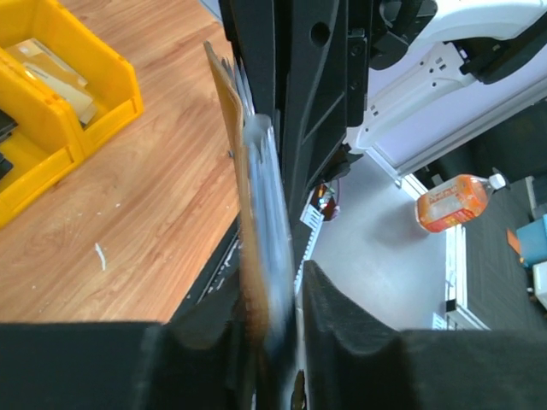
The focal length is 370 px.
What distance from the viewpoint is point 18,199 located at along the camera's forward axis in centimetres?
37.2

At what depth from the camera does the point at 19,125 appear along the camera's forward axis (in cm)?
42.1

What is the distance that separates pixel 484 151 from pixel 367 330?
116.59 inches

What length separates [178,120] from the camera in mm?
591

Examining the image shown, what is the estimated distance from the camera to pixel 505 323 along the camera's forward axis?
291.6cm

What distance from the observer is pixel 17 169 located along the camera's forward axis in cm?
41.3

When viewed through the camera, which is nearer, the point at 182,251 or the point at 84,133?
the point at 84,133

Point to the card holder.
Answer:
(253, 205)

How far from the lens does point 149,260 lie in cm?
46.5

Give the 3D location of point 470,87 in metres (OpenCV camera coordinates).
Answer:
(0.422, -0.252, 0.778)

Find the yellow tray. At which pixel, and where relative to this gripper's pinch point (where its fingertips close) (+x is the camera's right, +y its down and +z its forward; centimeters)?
(114, 82), offset (-21.4, -18.3, 34.4)

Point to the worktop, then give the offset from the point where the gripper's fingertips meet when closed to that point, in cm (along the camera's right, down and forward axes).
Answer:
[142, 196], offset (-17.8, -3.1, 34.8)

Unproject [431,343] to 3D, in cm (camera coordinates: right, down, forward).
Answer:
(1.5, 1.3, 3.4)

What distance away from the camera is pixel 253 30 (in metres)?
0.152

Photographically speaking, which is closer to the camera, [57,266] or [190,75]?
[57,266]

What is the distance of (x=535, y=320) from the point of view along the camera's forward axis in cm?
330.8

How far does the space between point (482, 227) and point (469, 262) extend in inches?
26.05

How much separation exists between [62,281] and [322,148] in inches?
13.56

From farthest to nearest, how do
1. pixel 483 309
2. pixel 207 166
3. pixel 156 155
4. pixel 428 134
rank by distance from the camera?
1. pixel 483 309
2. pixel 428 134
3. pixel 207 166
4. pixel 156 155

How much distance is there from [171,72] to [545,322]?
4.174 meters
